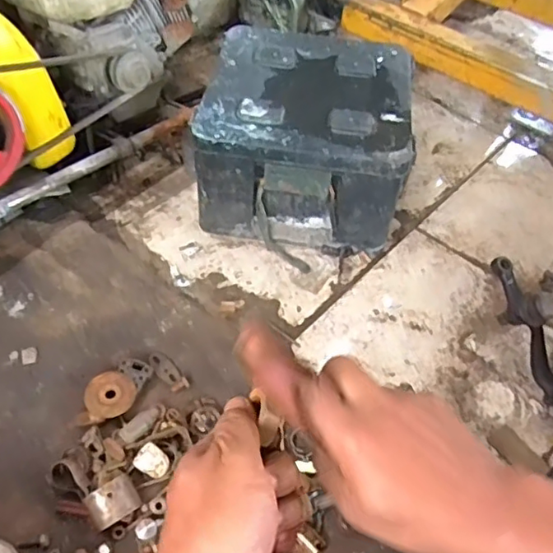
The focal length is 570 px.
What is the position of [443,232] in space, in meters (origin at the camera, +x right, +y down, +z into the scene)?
(0.324, -0.085, 1.107)

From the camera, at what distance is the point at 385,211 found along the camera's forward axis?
972mm

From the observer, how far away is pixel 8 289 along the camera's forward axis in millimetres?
940

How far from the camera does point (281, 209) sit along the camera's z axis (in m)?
1.026

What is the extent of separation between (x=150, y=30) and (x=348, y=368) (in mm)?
899

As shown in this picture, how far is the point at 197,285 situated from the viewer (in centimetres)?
99.4

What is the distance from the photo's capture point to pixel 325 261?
1047 mm

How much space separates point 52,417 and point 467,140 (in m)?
1.007

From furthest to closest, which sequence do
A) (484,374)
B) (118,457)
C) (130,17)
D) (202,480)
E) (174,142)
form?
(174,142) > (130,17) > (484,374) > (118,457) > (202,480)

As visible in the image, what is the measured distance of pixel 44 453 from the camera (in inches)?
31.22

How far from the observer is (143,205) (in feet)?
3.601

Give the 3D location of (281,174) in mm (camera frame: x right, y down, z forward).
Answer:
(7, -168, 945)

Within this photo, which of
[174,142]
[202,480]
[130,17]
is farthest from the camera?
[174,142]

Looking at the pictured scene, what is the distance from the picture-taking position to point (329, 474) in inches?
12.57

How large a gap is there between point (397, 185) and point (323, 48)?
0.325 metres

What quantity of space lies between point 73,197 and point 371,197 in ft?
1.851

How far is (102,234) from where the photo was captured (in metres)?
1.024

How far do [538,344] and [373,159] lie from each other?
0.371 m

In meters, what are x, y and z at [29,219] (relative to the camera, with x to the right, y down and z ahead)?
(-0.438, -0.101, 1.015)

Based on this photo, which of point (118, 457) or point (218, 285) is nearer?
point (118, 457)

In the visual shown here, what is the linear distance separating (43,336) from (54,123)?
350mm

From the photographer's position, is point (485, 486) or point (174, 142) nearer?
point (485, 486)

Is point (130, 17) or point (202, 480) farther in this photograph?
point (130, 17)
